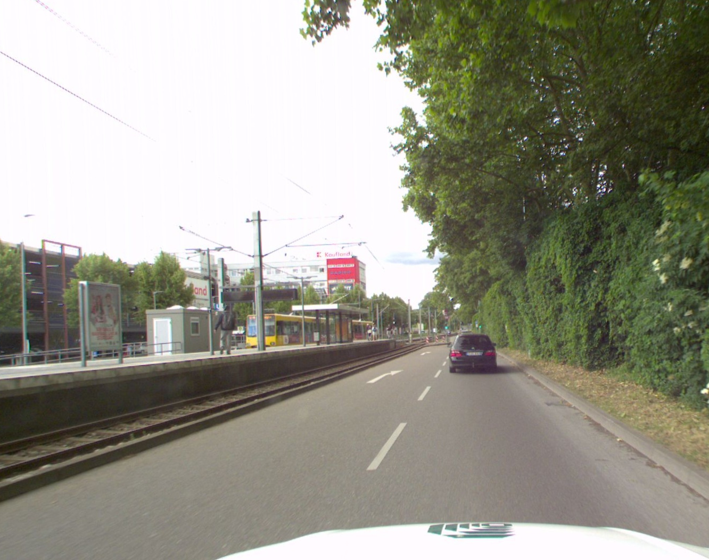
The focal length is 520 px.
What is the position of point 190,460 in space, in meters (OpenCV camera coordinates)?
(-1.94, 2.20, 6.73)

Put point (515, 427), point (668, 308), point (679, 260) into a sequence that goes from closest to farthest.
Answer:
point (679, 260)
point (668, 308)
point (515, 427)

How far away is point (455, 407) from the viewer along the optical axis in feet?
32.8

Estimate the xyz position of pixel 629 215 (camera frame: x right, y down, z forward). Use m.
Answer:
(5.99, -1.44, 10.45)

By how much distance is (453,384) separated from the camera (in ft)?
49.4

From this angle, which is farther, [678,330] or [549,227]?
[549,227]

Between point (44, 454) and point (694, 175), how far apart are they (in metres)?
10.0

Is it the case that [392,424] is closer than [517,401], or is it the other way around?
[392,424]

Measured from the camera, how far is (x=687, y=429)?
5865 millimetres

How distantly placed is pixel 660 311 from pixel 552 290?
9158 mm

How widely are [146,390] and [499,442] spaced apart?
433 inches

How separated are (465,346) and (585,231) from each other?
5.98 metres

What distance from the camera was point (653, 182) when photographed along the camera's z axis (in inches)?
211

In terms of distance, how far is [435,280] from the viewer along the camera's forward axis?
70.2m

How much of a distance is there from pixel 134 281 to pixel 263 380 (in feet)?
115

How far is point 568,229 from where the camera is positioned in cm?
1412

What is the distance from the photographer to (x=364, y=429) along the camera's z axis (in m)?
8.23

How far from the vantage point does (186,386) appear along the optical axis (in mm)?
16539

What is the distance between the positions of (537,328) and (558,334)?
4.03 m

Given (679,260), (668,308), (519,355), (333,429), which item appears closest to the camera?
(679,260)

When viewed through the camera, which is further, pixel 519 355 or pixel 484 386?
pixel 519 355

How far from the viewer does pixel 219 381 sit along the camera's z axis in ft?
60.8

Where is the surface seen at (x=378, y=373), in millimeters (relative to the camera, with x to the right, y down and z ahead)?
(1002, 3520, 19570)
